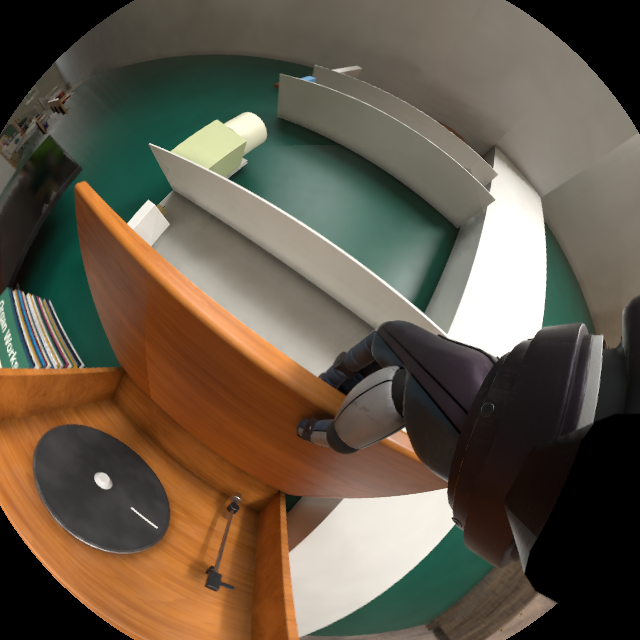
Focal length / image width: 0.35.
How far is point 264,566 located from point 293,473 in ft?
0.697

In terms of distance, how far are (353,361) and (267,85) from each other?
4.332 ft

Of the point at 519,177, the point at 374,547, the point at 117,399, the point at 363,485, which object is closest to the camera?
the point at 363,485

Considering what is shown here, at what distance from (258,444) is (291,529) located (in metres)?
0.369

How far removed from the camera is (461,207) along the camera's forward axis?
0.554m

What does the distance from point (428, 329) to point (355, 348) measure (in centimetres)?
28.0

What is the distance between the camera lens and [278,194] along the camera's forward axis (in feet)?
1.777

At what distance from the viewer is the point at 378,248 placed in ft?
1.848

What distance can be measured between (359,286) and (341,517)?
1.467 feet

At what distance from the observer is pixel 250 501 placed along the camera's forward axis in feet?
1.244

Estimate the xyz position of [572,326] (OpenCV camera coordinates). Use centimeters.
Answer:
(5.5, 0.1, 2.6)

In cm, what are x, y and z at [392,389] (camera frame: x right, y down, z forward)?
(2.5, 2.4, 7.2)

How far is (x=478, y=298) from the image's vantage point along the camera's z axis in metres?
0.429

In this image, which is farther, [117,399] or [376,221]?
[376,221]

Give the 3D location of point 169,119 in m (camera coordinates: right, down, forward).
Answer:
(-0.666, -0.888, 0.532)

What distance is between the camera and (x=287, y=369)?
123 mm

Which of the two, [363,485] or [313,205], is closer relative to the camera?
[363,485]

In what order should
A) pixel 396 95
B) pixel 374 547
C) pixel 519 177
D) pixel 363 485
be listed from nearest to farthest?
pixel 363 485
pixel 374 547
pixel 519 177
pixel 396 95

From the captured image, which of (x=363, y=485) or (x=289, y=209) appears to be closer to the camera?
(x=363, y=485)

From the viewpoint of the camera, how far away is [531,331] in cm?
46.0

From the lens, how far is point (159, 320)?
0.141 metres

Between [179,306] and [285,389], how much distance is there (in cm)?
8.2

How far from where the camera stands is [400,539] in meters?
0.314
